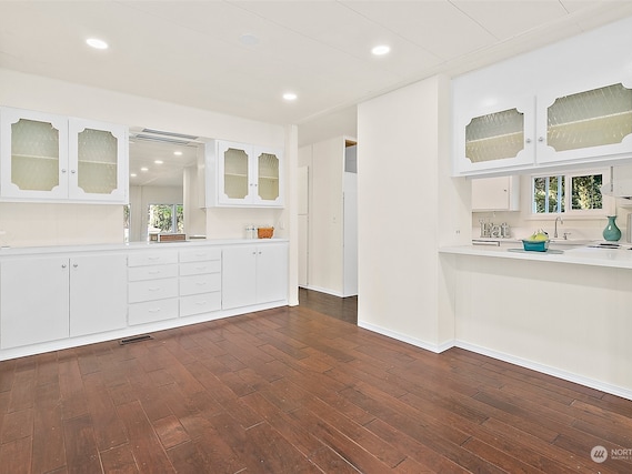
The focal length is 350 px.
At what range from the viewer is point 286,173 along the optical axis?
502 cm

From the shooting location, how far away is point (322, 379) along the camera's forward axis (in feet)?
8.82

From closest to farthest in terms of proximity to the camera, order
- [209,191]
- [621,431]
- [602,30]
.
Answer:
[621,431], [602,30], [209,191]

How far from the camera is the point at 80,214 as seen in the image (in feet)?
12.2

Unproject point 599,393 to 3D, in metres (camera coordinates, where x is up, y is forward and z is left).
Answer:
(-1.08, 2.42, -1.95)

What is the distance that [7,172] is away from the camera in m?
3.12

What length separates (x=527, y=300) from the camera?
288 cm

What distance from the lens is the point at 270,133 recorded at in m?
4.95

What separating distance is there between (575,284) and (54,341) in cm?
439

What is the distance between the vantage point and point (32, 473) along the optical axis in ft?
5.54

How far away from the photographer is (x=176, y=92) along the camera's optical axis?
3.69 metres

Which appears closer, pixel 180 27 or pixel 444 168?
pixel 180 27

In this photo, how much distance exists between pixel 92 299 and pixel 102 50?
87.1 inches

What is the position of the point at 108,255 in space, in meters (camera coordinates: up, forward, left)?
(-0.19, 3.51, 2.05)

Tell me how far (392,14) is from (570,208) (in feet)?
15.4

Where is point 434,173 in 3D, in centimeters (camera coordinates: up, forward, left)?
(57, 320, -108)

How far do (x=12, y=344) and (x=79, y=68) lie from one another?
8.05 feet

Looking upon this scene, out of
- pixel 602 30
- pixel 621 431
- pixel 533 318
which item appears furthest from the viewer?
pixel 533 318

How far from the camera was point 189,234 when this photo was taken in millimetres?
5040

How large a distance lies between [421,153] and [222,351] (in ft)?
8.55

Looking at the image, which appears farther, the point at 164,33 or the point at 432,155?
the point at 432,155

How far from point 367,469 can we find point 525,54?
123 inches

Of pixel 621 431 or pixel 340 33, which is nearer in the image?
pixel 621 431
